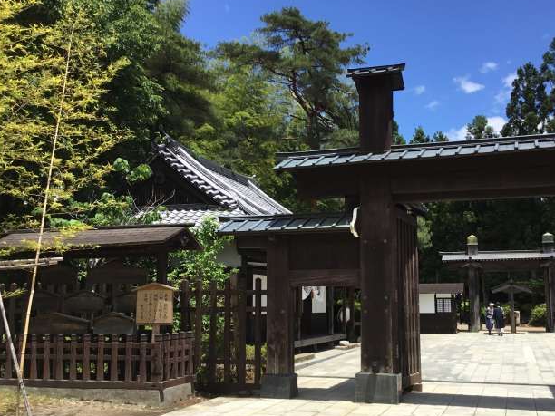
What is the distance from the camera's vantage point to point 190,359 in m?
9.56

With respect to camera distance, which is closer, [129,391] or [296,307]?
[129,391]

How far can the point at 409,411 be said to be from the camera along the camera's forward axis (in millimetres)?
7954

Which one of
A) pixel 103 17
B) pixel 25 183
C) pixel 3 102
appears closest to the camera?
pixel 3 102

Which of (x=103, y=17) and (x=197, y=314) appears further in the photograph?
(x=103, y=17)

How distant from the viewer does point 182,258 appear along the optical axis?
552 inches

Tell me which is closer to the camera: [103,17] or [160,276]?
[160,276]

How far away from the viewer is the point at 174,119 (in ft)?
72.0

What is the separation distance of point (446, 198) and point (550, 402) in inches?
145

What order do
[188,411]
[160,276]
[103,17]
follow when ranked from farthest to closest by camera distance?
1. [103,17]
2. [160,276]
3. [188,411]

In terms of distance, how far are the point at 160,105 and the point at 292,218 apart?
37.3ft

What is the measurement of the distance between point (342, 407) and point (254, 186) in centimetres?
1524

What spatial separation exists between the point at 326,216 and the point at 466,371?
20.6 feet

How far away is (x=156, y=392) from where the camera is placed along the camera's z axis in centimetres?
865

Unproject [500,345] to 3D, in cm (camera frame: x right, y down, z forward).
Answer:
(853, 528, 2049)

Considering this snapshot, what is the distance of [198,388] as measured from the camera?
9945 millimetres

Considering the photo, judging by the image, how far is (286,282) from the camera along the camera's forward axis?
31.1 feet

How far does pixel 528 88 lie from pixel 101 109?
1448 inches

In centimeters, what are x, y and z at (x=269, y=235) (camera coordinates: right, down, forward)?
(-13, 47, 955)

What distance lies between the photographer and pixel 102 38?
1468 cm

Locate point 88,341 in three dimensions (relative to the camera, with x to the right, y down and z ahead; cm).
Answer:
(-308, 218, 915)

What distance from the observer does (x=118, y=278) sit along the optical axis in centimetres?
974

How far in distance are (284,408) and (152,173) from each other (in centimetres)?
1147
